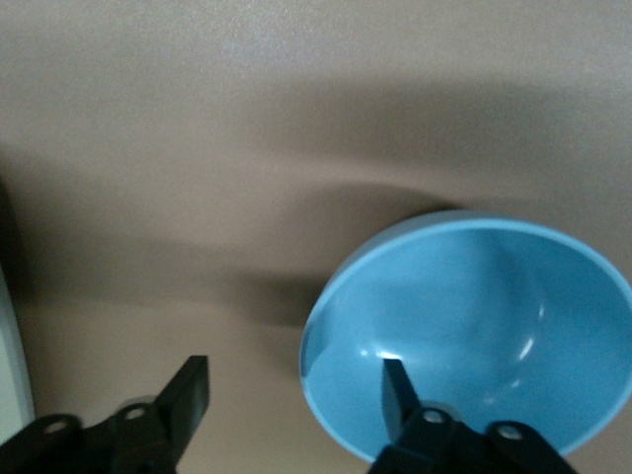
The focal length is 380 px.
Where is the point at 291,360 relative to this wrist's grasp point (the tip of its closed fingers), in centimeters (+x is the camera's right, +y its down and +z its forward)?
(-0.6, 1.1, 6.8)

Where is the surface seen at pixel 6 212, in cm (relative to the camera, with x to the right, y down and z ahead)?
(-16.8, -1.5, 20.3)

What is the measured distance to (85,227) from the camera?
20.4 centimetres

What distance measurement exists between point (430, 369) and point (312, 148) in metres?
0.138

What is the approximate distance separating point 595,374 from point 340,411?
0.381 ft

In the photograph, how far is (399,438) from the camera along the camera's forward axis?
3.83 inches

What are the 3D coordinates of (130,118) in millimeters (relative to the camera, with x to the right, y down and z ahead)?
(-88, -58, 178)

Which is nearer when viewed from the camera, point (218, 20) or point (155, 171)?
point (218, 20)

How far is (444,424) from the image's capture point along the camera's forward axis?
10.7 cm

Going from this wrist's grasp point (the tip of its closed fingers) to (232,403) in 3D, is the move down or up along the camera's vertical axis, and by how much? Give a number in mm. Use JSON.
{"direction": "down", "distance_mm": 44}

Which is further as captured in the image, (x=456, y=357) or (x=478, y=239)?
(x=456, y=357)

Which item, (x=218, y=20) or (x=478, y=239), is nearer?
(x=218, y=20)

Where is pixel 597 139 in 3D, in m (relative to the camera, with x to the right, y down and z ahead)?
(0.122, -0.045, 0.166)

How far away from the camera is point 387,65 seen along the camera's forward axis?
161 millimetres

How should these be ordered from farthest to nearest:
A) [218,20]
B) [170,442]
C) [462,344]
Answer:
[462,344], [218,20], [170,442]

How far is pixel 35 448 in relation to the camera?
0.094 m

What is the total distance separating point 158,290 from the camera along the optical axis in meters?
0.218

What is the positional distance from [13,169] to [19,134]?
1.9cm

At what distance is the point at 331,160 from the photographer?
179mm

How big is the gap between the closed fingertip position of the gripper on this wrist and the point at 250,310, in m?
0.066

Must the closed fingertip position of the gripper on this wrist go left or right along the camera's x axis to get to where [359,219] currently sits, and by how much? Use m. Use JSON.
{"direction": "right", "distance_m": 0.031}

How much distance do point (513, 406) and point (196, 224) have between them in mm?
190

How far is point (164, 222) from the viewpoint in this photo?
199mm

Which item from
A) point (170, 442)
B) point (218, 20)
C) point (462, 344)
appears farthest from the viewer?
point (462, 344)

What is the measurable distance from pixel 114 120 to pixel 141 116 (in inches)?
0.56

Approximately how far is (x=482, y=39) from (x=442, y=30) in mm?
17

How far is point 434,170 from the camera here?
0.178 m
